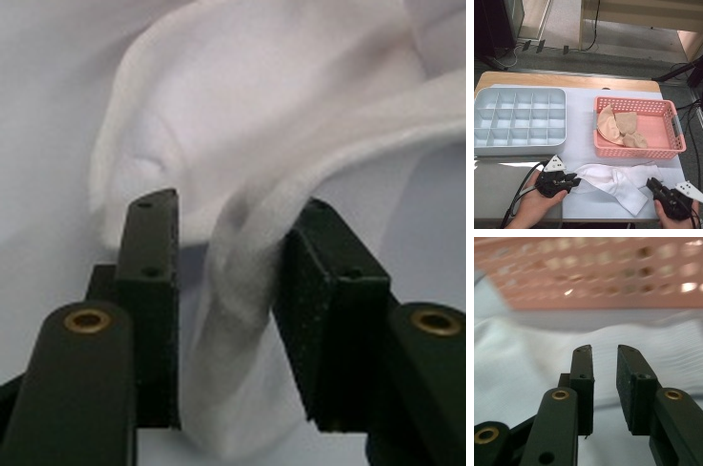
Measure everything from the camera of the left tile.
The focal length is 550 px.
Prompt: Tell me how far into the scene the white sock located at column 243, row 268 sits, measured from the camera. [centimeters] Round it. Write numbers in words.
Response: Ten centimetres

Prompt: How far would I have to move to get from the white sock located at column 243, row 268 to the spot at pixel column 338, row 462 in a straight line (centimeters)? Round it. Write numbers in words.
Response: Five centimetres

Prompt: Which one is more distant from the lens: the spot at pixel column 371, row 61 or the spot at pixel column 406, row 215?
Response: The spot at pixel column 371, row 61

Prompt: Between the spot at pixel column 406, row 215 and the spot at pixel column 144, row 243, how far is it (centimeters)? Round it. Write numbers in words.
Response: Eleven centimetres

Prompt: In this picture, how far from the camera is the spot at pixel column 144, row 243 (centimeters)? Round it. Write numbers in words.
Response: Eight centimetres

Prompt: Looking at this photo, what's the depth of the spot at pixel column 338, row 462 (centimeters)? Round it. Write numbers in words.
Response: Twelve centimetres

Prompt: How far do you reckon the spot at pixel column 13, row 139 is from the spot at pixel column 16, row 8 (centimeters)? Round it. Write numbers in words.
Response: Four centimetres

